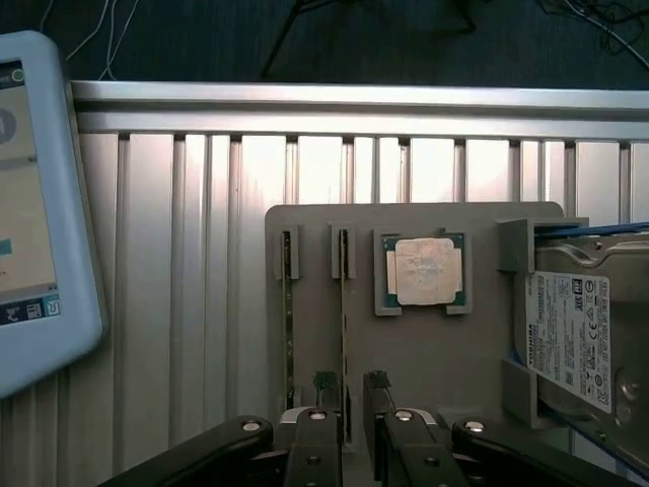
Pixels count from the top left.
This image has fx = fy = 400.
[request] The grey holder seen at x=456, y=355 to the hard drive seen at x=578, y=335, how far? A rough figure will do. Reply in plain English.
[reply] Going straight from the grey holder seen at x=456, y=355 to the hard drive seen at x=578, y=335 covers 9cm.
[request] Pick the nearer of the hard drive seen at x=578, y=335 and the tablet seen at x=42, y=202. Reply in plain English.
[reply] Looking at the hard drive seen at x=578, y=335 and the tablet seen at x=42, y=202, the camera sits closer to the hard drive.
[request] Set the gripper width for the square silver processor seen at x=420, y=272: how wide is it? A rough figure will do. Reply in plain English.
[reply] To fit around the square silver processor seen at x=420, y=272, the fingers should spread 4cm.
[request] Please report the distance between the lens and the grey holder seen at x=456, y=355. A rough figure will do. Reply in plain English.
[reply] In this image, the depth of the grey holder seen at x=456, y=355 is roughly 27cm.
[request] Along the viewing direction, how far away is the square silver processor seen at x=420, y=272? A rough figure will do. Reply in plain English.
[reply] In camera coordinates, the square silver processor seen at x=420, y=272 has a depth of 26cm.
